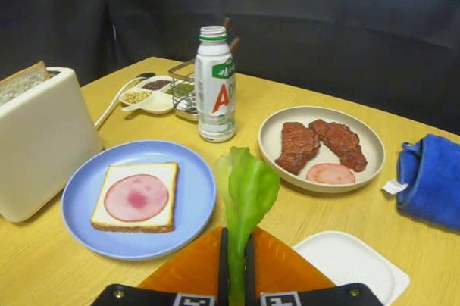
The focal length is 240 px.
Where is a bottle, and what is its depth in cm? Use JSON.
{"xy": [215, 84], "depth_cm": 35.2}
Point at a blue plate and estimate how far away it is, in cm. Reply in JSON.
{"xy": [193, 206], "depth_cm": 27.4}
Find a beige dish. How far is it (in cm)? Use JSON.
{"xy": [270, 142], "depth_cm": 39.7}
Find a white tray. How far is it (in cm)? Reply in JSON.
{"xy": [353, 266], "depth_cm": 19.4}
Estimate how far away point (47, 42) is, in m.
0.658
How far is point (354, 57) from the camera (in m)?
0.548
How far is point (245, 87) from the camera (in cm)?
61.4
